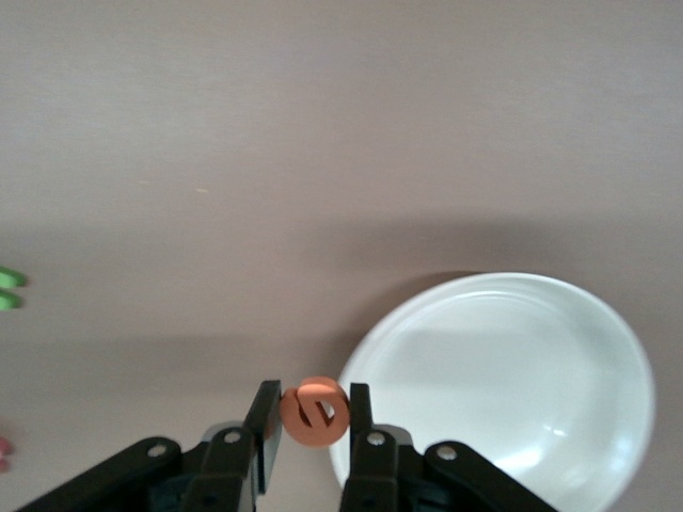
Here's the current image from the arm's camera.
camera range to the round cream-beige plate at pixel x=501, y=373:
27 centimetres
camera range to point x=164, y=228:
24 centimetres
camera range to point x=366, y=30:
22 centimetres
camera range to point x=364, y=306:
26 centimetres
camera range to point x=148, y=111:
23 centimetres
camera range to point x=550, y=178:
24 centimetres
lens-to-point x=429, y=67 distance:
23 centimetres
